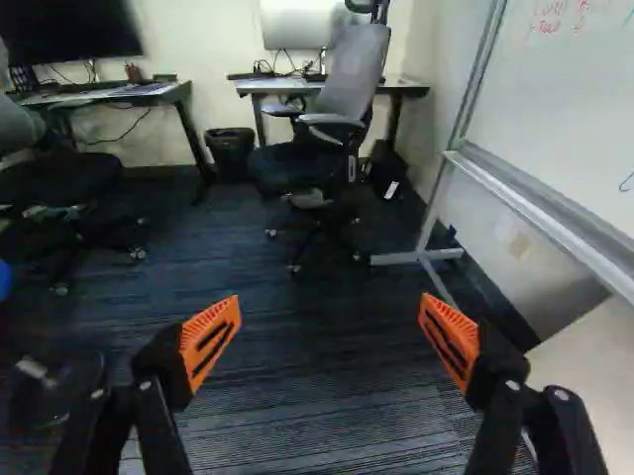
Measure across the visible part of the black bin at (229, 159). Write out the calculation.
Physical size ≈ 43.8 cm
Endpoints: (229, 128), (229, 182)
Size in the image = 182 − 128 = 54 px
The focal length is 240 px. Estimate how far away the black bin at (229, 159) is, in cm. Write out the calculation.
Distance = focal length × physical size / size in the image = 240 × 43.8 / 54 = 194.7 cm
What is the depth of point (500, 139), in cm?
70.7
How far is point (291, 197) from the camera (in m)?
1.131
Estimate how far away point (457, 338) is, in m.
0.130
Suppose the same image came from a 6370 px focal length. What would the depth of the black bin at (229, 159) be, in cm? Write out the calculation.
Distance = focal length × physical size / size in the image = 6370 × 43.8 / 54 = 5166.8 cm
